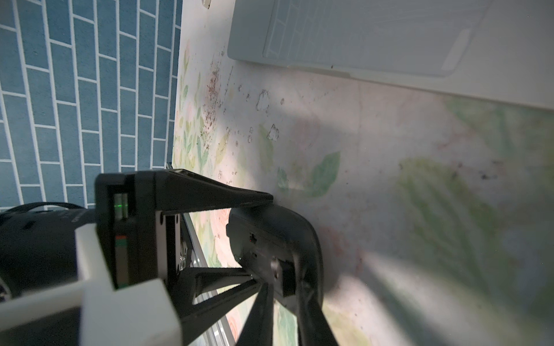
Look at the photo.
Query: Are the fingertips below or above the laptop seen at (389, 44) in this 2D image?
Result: below
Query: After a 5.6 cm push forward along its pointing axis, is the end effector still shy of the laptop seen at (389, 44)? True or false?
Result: false
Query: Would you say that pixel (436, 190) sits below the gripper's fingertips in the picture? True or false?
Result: false
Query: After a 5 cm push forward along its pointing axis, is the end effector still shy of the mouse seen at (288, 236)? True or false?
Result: false
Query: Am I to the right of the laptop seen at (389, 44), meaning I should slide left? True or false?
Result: false
